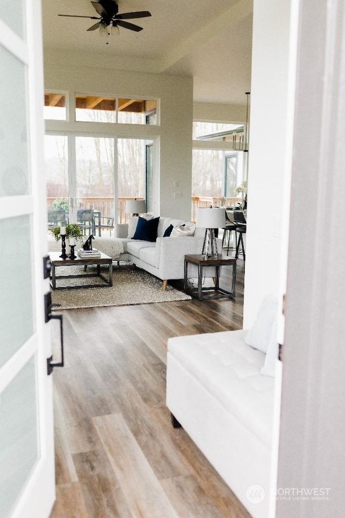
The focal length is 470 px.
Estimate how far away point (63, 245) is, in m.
6.301
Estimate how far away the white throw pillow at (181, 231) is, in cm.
639.1
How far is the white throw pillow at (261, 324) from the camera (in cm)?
257.2
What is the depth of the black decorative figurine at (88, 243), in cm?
677.3
